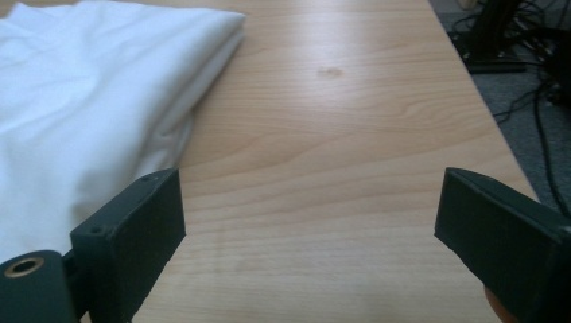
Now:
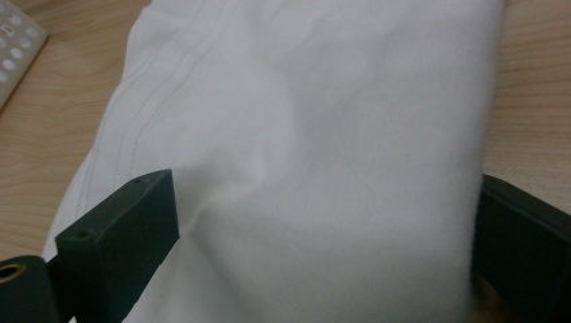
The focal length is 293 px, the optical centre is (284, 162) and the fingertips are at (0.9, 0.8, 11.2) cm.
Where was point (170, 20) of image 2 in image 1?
[21, 31]
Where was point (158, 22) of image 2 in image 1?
[11, 30]
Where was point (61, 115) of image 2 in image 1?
out of view
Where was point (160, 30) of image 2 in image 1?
[11, 35]
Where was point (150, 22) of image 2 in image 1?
[4, 30]
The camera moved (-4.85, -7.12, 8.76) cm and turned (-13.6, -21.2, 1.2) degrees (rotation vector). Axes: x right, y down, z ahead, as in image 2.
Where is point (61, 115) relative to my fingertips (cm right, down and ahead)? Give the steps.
Match in image 1: out of view, so can't triangulate
Depth by eye ≈ 23.5 cm
Right of the camera ≈ -18.1 cm
Down from the camera ≈ -3.8 cm
Offset = (right, down, depth) − fingertips = (-18.1, -3.8, 23.5) − (0.9, 0.8, 11.2) = (-19.0, -4.6, 12.3) cm
Would the fingertips close on that exact spot? no
